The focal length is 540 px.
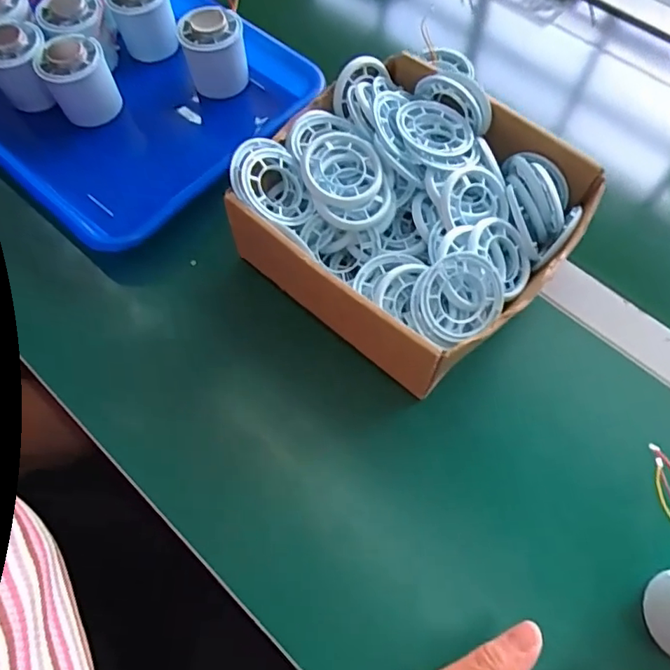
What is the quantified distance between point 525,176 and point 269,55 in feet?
0.895

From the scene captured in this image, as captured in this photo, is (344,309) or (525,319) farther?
(525,319)

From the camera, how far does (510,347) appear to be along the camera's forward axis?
1.341ft

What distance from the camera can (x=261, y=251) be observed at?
0.383 meters

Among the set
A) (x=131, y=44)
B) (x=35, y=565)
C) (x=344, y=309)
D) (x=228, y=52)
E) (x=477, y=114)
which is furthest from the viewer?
(x=131, y=44)

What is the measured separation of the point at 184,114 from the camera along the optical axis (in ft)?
1.703

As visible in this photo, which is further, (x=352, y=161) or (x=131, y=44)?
(x=131, y=44)

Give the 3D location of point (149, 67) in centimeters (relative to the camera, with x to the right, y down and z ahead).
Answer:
(-17.6, -25.3, 51.5)

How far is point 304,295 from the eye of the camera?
15.35 inches

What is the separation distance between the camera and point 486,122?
0.407m

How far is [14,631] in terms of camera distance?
250 mm

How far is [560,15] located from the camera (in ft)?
2.134

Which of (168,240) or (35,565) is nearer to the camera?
(35,565)

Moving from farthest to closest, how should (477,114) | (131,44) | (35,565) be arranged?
(131,44) > (477,114) > (35,565)

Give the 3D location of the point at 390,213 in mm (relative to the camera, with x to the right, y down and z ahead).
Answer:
(39, -86, 383)

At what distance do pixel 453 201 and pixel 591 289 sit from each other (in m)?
0.132

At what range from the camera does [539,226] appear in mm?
400

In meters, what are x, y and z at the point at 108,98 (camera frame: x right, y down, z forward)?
(-0.195, -0.203, 0.466)

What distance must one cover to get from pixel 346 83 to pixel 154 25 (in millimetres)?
207

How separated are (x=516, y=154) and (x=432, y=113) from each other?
0.068 meters

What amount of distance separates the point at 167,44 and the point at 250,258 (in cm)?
24.5

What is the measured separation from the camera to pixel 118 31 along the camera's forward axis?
0.500 m

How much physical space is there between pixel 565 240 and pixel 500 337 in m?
0.086
